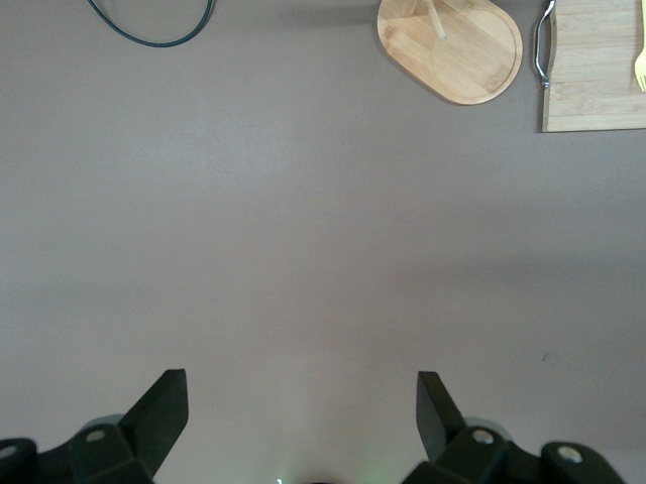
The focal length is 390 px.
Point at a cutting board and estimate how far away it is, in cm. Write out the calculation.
Position in the image: (469, 66)
Opposite edges: (387, 52), (521, 52)
Apparent size = 521 - 387 = 134 px
Physical size: about 19.0 cm
Depth = focal length * physical size / apparent size = 390 * 19.0 / 134 = 55.3 cm
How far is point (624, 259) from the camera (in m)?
0.603
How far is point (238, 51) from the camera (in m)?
0.585
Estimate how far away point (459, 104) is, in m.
0.577
